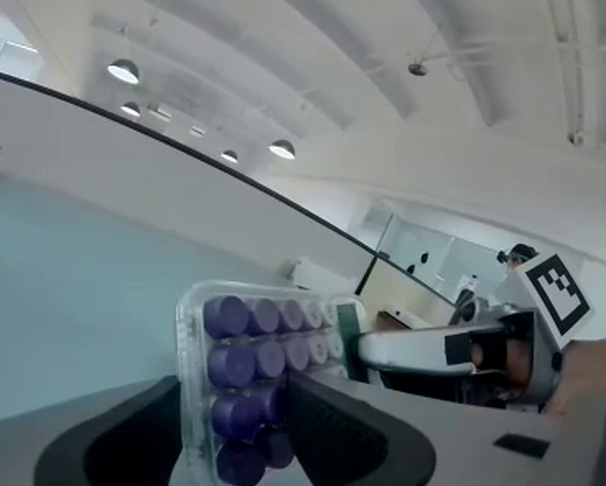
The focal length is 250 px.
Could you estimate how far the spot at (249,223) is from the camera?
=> 0.79 meters
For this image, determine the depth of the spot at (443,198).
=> 3.55 meters
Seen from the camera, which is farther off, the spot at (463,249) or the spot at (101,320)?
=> the spot at (463,249)
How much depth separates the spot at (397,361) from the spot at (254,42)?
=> 3.28 meters
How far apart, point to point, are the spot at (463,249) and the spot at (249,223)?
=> 5.06 meters
